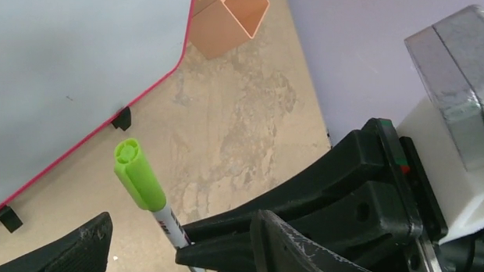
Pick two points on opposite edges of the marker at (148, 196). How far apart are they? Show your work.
True size ≈ 1.3 cm
Edges: (136, 203), (162, 190)
Size in pixels = √((162 − 136)² + (203 − 190)²) = 29 px
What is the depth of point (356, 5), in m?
0.640
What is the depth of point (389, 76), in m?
0.641
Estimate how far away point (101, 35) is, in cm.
27.8
